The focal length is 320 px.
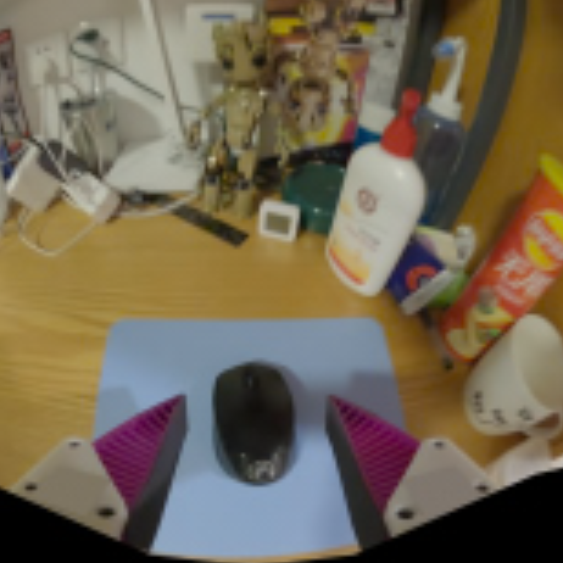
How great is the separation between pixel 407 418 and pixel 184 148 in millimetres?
426

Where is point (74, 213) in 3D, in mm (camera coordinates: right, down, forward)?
(-285, -95, 371)

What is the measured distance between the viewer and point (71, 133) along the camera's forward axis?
34.3cm

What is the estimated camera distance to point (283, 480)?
210 mm

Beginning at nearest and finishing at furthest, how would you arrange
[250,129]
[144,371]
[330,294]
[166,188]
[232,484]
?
[232,484], [144,371], [330,294], [250,129], [166,188]

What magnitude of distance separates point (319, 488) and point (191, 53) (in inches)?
19.57

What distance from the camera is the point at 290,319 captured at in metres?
0.30

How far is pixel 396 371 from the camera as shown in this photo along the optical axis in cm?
28.1

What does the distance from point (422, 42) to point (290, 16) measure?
0.668 ft

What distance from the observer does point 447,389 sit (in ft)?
0.89

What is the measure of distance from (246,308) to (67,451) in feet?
0.77

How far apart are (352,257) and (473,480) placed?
25.3 cm

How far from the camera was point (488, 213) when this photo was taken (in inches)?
12.98

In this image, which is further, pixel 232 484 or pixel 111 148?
pixel 111 148

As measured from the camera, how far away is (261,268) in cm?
34.1

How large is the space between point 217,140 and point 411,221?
0.807 feet

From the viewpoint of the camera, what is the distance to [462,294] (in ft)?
0.92

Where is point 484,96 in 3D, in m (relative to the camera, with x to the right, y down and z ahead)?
(0.236, -0.204, 0.256)

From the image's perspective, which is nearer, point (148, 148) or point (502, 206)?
point (502, 206)

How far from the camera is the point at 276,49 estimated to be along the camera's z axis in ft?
1.07

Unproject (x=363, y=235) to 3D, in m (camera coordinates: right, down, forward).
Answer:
(0.075, -0.041, 0.281)

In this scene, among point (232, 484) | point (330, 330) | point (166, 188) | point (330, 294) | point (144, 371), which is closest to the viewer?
point (232, 484)

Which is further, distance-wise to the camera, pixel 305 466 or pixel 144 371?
pixel 144 371
